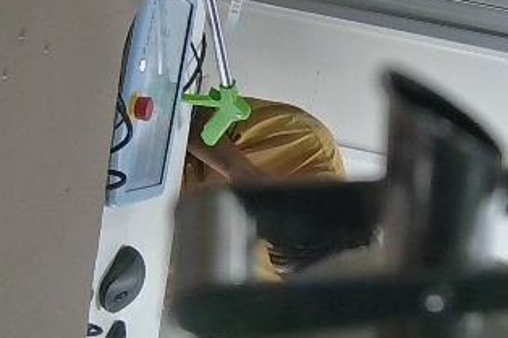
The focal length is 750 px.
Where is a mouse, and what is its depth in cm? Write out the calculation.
Location: (123, 275)
Endpoints: (108, 309), (137, 251)
Apparent size = sqrt((137 - 108)^2 + (309 - 251)^2) = 65 px
Real size ≈ 8.9 cm
Distance from the camera = focal length * real size / apparent size = 750 * 8.9 / 65 = 102.7 cm
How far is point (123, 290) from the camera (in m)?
1.03
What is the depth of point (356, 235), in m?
0.18
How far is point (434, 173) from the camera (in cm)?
15.4
